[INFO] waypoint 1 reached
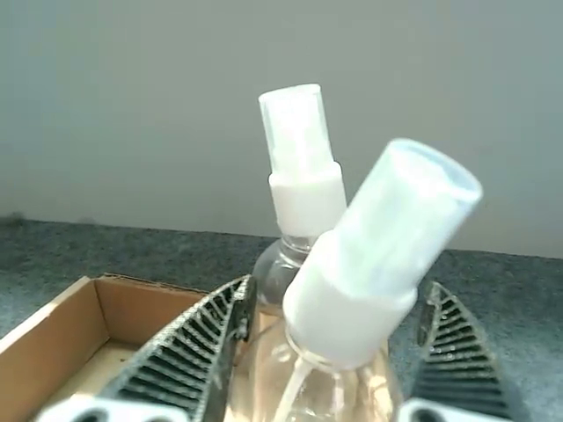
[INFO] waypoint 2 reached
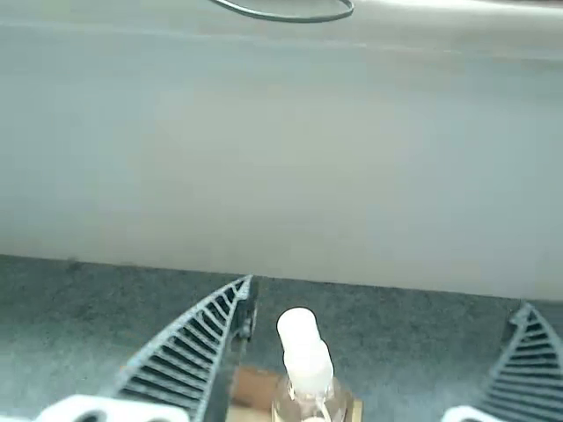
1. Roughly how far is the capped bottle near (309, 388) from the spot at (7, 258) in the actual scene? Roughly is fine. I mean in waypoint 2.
39cm
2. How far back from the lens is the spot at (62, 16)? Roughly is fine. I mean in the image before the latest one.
27cm
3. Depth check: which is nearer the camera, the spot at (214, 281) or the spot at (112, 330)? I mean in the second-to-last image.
the spot at (112, 330)
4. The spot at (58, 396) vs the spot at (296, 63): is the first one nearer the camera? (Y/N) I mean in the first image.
Y
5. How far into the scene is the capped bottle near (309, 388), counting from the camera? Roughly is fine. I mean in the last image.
19cm
